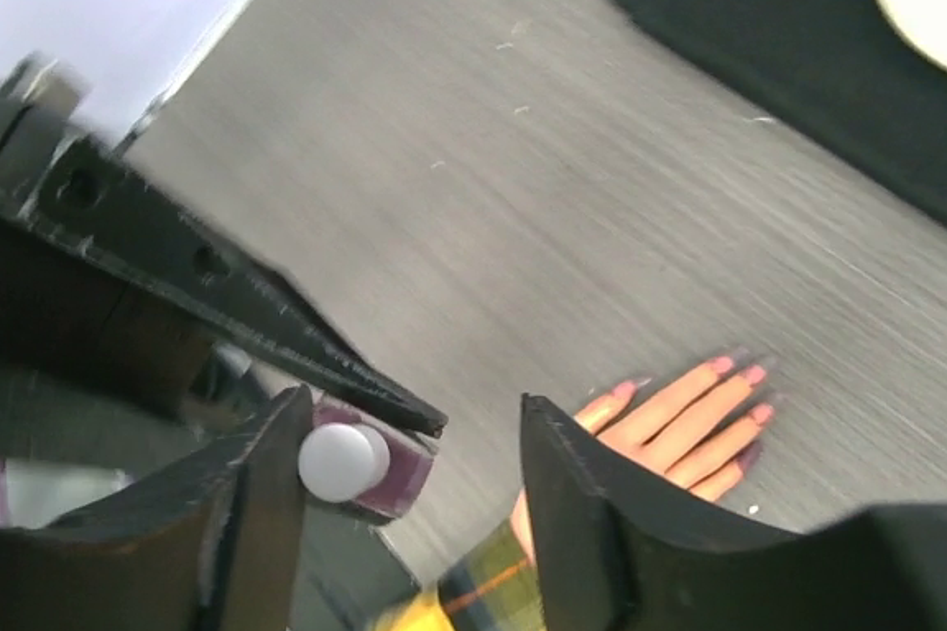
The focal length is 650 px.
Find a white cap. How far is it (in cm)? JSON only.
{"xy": [346, 460], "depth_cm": 13.0}
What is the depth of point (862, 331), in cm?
36.1
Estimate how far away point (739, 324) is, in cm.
38.6
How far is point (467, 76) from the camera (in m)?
0.485
